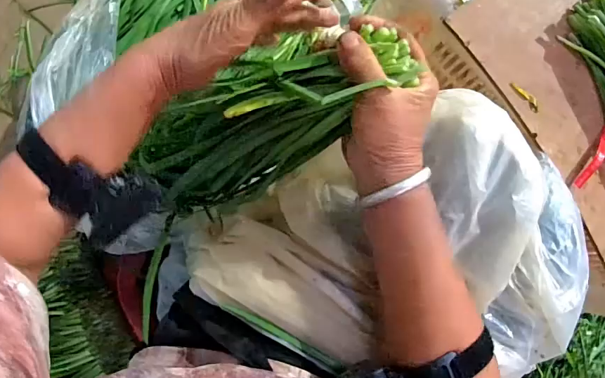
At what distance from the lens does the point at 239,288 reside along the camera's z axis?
13.69 inches

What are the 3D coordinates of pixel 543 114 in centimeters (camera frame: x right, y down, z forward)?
(27.4, -8.7, 42.9)

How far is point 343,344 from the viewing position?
327 mm

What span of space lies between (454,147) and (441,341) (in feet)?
0.494

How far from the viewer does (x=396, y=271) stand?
0.965 feet

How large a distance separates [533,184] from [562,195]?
0.088 meters

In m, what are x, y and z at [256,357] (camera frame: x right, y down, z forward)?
(-0.035, 0.135, 0.325)

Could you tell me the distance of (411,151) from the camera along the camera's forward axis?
0.293m

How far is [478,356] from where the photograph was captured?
10.52 inches

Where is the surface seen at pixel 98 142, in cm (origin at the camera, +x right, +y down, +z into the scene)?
(-13.7, -3.3, 26.6)

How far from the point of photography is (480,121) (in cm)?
33.3

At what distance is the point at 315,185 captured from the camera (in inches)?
15.15

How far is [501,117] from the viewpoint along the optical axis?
349 mm

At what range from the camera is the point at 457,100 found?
1.141ft

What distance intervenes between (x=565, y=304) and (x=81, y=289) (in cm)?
69.1
